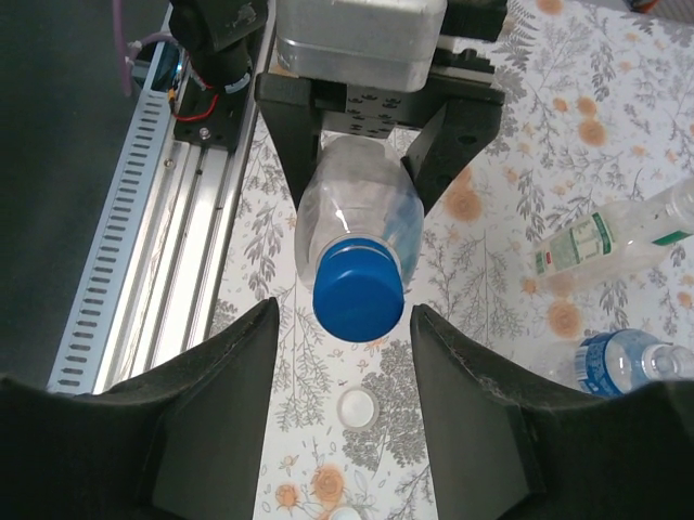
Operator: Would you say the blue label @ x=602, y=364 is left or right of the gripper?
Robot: Right, I think.
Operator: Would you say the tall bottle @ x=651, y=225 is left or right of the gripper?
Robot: Right, I think.
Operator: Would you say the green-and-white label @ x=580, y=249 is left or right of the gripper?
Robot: Right, I think.
